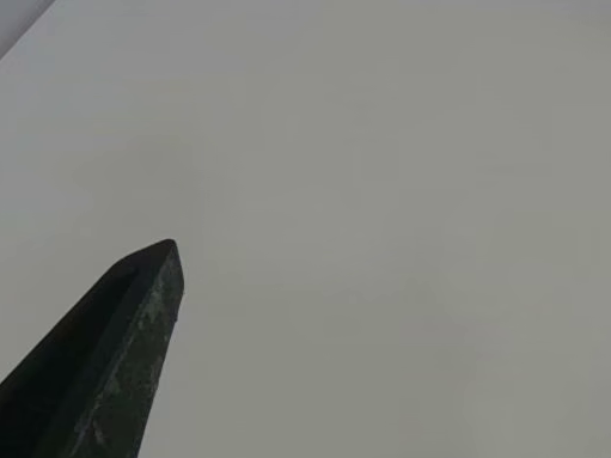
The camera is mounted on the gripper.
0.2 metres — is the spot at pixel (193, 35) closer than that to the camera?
no
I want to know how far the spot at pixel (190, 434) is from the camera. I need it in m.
0.266 metres
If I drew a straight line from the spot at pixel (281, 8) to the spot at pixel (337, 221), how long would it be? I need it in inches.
9.1 inches
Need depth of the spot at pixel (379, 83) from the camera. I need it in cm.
43.5 centimetres
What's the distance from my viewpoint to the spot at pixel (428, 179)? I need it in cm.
36.1 centimetres
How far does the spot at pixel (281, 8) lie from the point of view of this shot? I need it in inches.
20.7 inches
